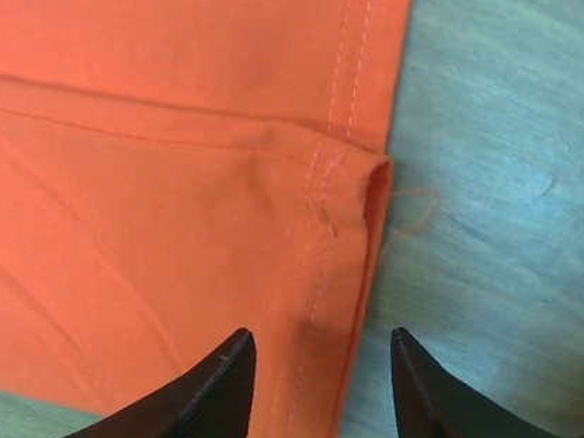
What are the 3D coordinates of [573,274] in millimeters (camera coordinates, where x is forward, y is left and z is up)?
(160, -86, -17)

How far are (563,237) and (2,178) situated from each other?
178 millimetres

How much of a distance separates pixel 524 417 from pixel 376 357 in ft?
0.173

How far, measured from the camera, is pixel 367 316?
0.570 ft

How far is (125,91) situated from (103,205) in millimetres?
36

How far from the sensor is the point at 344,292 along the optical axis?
17.2cm

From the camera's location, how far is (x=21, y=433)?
203 mm

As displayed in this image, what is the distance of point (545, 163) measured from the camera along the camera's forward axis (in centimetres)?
15.7

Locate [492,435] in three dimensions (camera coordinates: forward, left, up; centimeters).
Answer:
(7.3, -2.8, -3.1)

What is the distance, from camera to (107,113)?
17.8cm

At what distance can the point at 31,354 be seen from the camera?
0.645 ft

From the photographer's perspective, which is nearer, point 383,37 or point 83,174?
point 383,37

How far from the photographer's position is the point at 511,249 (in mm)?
163

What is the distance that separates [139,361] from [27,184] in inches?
2.68

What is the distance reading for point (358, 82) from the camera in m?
0.162

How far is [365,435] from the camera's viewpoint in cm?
18.1

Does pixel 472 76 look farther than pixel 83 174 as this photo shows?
No

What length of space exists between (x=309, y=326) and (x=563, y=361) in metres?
0.082

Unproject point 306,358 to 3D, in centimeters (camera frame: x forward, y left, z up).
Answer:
(17.9, -0.5, -4.6)

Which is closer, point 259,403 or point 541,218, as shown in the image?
point 541,218

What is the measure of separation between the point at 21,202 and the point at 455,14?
0.481 feet
